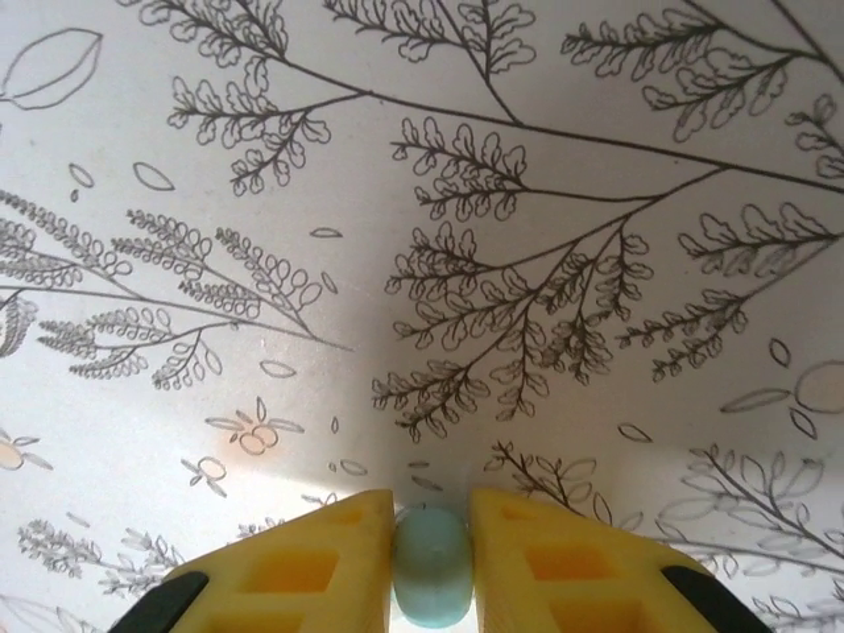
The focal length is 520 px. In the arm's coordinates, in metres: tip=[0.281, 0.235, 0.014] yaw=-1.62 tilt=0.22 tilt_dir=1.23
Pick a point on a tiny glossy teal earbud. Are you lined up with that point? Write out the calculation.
Tiny glossy teal earbud: pixel (434, 578)
Where the gripper would land: (432, 512)
Error right in the picture ~ 0.003 m
Error up in the picture ~ -0.002 m
Picture right, in the arm's axes = (cos(yaw), sin(yaw)) = (cos(-1.62), sin(-1.62)) = (-0.049, -0.999)
Picture up, in the arm's axes = (-sin(yaw), cos(yaw)) = (0.999, -0.049)
Move = error right * picture right + error up * picture up = 0.003 * (-0.049, -0.999) + (-0.002) * (0.999, -0.049) = (-0.002, -0.003) m
New position = tip + move = (0.281, 0.235) + (-0.002, -0.003) = (0.279, 0.232) m
Length of the move = sqrt((-0.002)**2 + (-0.003)**2) = 0.004 m
Lined up (within 0.02 m)? 0.004 < 0.02, so yes
